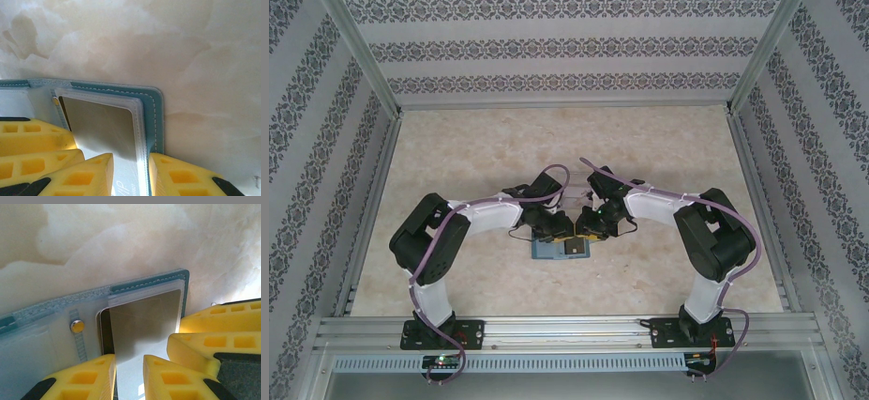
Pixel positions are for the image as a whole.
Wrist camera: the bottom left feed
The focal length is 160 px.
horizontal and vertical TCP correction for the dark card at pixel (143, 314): right: 1 cm; up: 2 cm
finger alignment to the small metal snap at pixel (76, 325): left: 3 cm; up: 3 cm
